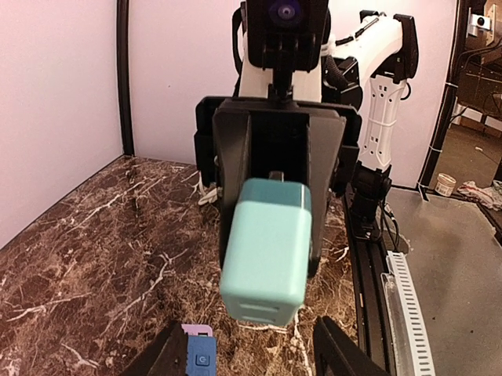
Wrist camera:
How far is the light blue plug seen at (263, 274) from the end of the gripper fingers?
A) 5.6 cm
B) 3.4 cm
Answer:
B
